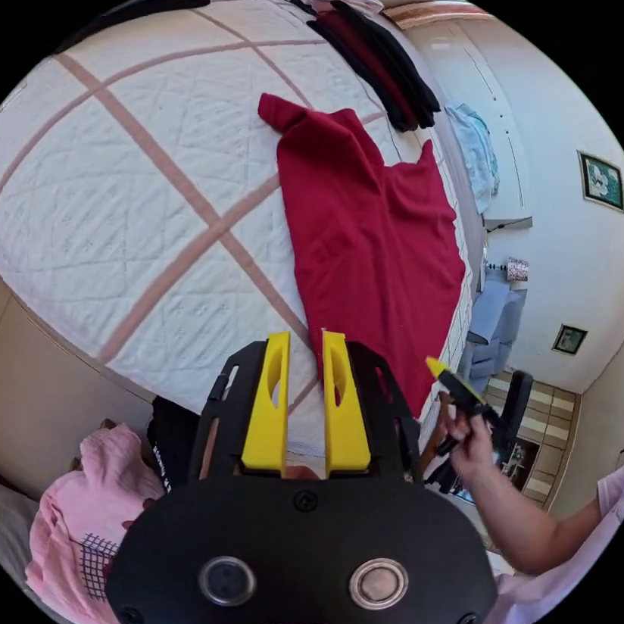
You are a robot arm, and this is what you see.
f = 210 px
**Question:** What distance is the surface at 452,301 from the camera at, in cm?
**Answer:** The depth is 88.5 cm.

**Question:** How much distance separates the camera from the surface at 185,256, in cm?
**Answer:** The depth is 19.9 cm.

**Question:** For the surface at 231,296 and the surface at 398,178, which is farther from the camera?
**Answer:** The surface at 398,178 is further.

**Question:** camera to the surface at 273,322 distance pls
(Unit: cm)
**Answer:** Depth: 28.9 cm.

